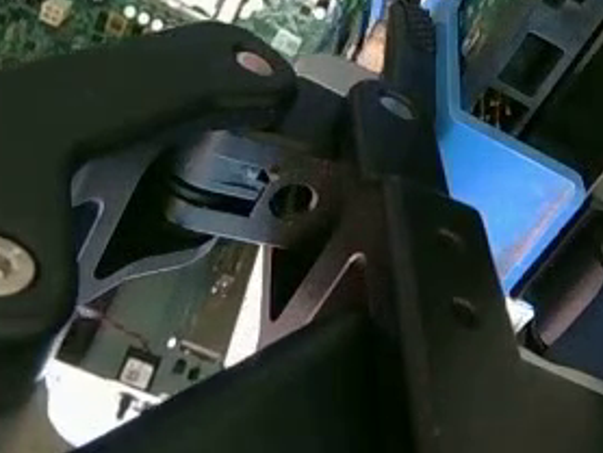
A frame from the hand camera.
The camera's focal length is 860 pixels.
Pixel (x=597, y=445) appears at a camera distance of 0.084 meters.
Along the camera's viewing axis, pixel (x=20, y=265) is 0.075 meters out.
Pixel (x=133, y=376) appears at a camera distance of 0.380 meters.
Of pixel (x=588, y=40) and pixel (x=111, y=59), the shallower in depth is pixel (x=111, y=59).
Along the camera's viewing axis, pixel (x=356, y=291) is 0.095 meters out.
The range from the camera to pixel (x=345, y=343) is 0.084 meters.
